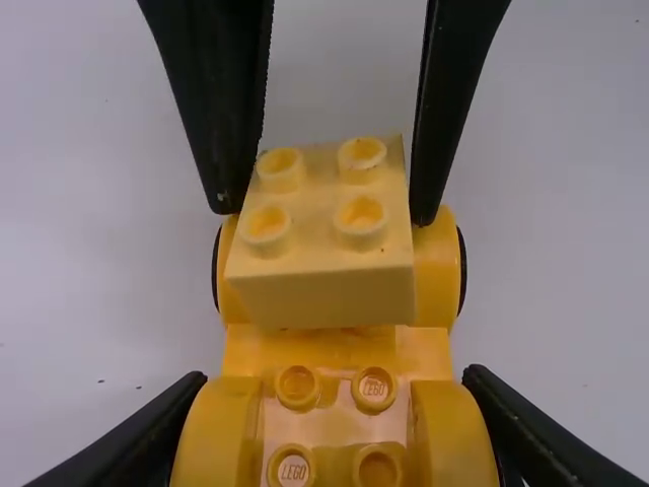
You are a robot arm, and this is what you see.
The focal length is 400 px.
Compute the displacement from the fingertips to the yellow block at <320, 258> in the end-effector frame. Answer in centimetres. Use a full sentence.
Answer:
To bring the fingertips to the yellow block at <320, 258>, the gripper must move 0.3 centimetres to the left, 4.1 centimetres up and 1.0 centimetres back.
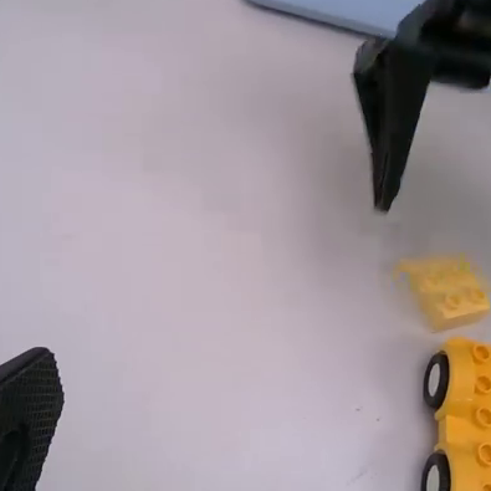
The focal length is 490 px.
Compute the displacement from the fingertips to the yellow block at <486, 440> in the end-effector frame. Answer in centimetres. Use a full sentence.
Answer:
To bring the fingertips to the yellow block at <486, 440>, the gripper must move 9.0 centimetres to the right, 12.6 centimetres down and 8.0 centimetres forward.
